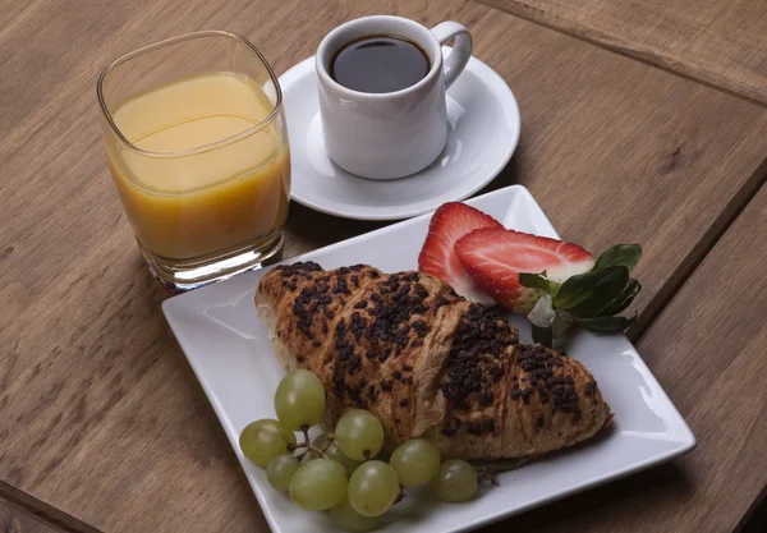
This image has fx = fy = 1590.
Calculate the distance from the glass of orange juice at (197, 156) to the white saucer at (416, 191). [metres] 0.132
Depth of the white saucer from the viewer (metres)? 0.760
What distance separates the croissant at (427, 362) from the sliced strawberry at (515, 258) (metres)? 0.078
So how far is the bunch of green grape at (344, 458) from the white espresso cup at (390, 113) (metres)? 0.181
